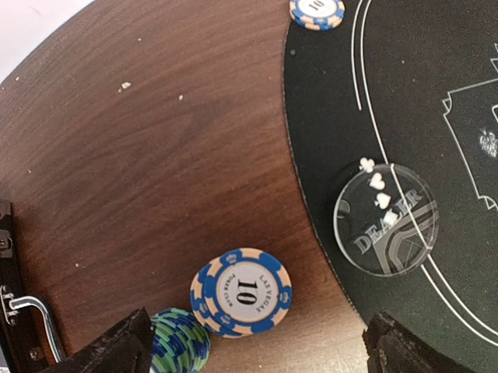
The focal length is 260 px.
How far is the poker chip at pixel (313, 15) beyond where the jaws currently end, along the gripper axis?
12.8 centimeters
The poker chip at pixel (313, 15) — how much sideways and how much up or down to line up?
3.8 centimeters to the right / 13.9 centimeters up
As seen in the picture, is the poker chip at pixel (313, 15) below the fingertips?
no
